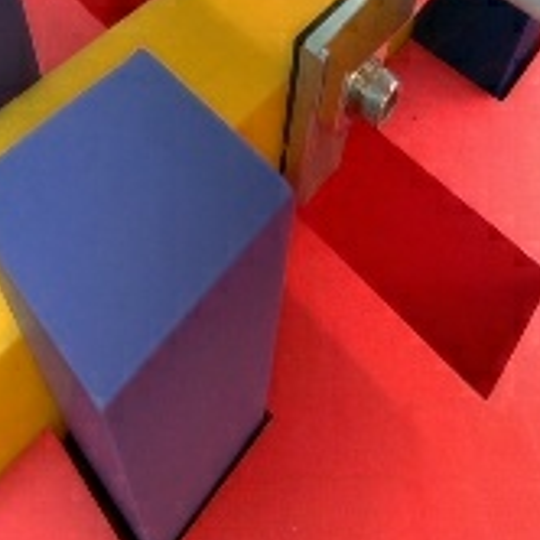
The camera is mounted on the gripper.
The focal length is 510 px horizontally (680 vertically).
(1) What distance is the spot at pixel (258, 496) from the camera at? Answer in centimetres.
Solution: 10.1
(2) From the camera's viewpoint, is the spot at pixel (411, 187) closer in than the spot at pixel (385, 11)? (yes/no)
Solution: No
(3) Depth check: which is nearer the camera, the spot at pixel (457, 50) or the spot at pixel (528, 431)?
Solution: spot at pixel (528, 431)
